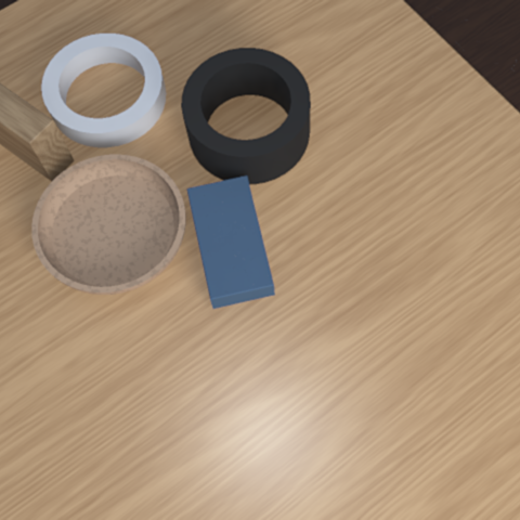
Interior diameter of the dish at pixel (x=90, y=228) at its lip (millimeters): 116 mm
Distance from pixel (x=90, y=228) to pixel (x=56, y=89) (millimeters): 132 mm
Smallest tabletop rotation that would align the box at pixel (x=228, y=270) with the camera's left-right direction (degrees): 77°
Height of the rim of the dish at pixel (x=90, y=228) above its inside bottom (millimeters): 16 mm
